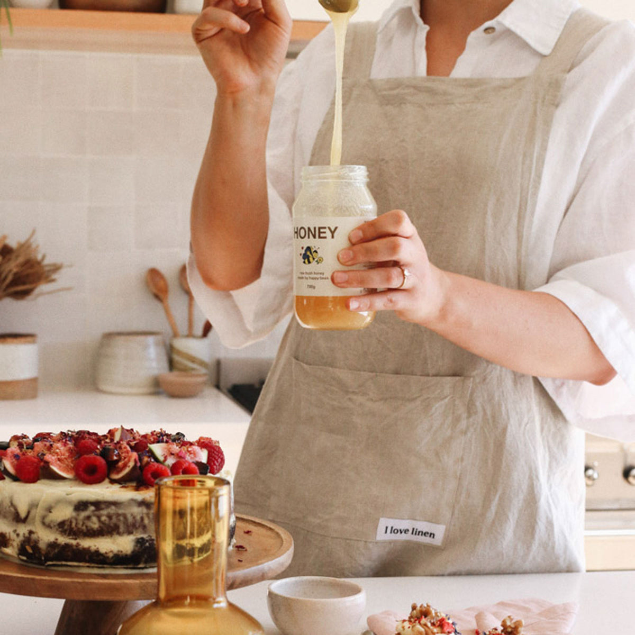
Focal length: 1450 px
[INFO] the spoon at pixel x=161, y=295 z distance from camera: 2.62m.
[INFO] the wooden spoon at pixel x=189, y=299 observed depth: 2.64m.
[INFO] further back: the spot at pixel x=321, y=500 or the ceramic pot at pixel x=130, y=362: The ceramic pot at pixel x=130, y=362.
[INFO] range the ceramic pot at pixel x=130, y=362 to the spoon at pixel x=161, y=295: 0.17m.
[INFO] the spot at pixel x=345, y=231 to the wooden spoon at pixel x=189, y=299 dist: 1.31m.
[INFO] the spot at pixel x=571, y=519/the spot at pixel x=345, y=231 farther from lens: The spot at pixel x=571, y=519.
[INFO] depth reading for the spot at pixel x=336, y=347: 1.64m.
